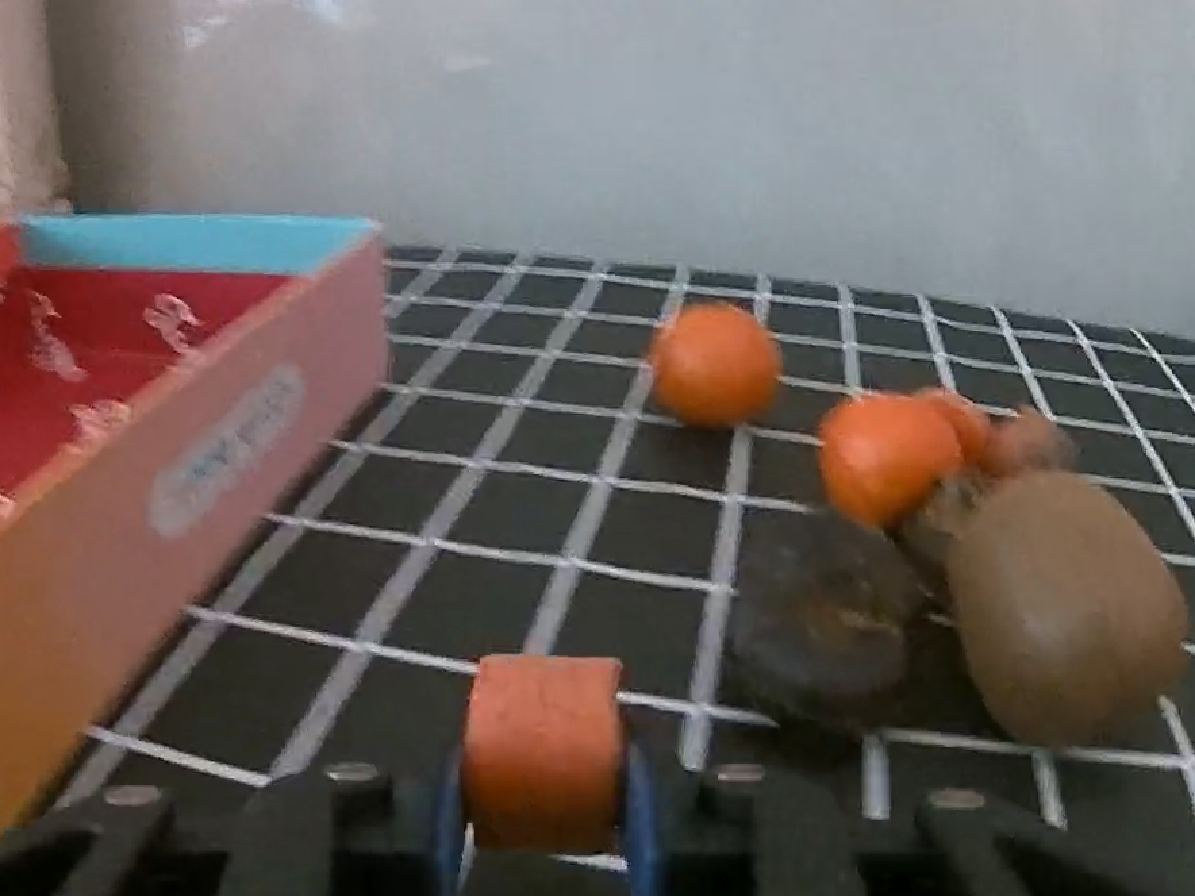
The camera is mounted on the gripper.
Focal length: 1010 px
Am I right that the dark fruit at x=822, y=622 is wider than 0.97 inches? yes
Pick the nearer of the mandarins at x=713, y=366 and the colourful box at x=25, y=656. the colourful box
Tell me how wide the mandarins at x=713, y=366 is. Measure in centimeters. around 4.2 centimeters
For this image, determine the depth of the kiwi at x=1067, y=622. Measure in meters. around 0.177 meters
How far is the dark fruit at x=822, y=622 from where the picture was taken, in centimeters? around 19.6 centimeters
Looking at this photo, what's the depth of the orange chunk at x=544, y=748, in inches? around 4.5 inches
